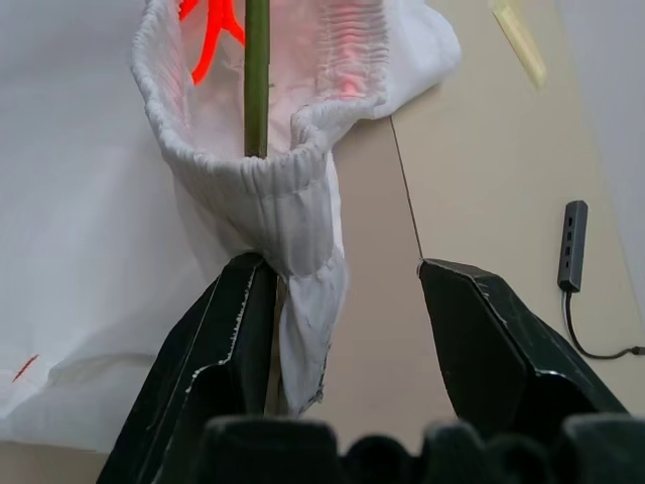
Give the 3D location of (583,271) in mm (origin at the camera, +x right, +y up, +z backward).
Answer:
(313, -36, -466)

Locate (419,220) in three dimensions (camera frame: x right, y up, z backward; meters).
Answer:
(0.082, 0.017, -0.322)

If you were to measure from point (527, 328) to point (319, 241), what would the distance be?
4.0cm

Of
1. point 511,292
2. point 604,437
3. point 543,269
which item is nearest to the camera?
point 604,437

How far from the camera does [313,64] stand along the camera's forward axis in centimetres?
11.2

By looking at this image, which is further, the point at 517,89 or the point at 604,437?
the point at 517,89

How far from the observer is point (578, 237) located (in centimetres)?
45.4

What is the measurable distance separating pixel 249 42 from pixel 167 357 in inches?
2.34

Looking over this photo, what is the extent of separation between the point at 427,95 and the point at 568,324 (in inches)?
11.31

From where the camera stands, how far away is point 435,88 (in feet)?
1.190

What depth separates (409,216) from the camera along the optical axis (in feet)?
1.041

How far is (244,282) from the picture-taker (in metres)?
0.069

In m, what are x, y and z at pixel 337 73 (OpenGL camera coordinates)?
(0.005, 0.047, -0.111)

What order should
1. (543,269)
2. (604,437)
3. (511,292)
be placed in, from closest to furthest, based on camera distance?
(604,437)
(511,292)
(543,269)

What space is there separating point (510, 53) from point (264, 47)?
50.0cm

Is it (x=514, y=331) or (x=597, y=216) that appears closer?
(x=514, y=331)

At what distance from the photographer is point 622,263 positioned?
53.6 cm

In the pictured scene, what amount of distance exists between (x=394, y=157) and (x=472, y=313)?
263 mm

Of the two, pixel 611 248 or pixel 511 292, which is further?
pixel 611 248

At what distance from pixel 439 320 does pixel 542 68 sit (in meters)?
0.562

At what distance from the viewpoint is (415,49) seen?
0.337 meters

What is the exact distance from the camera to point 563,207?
47.7cm

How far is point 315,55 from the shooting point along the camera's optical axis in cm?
11.2
